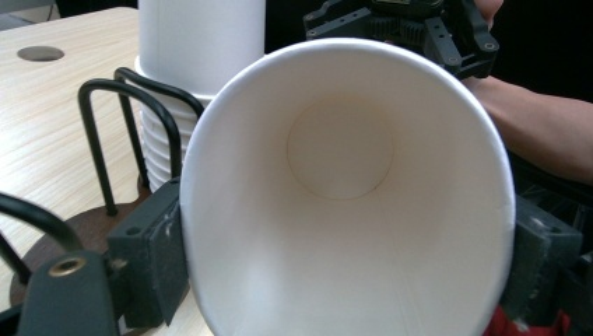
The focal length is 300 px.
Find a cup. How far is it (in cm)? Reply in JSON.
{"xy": [341, 210], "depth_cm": 14.6}
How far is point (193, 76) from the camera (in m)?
0.181
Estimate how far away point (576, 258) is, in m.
0.063
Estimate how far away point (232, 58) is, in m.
0.183
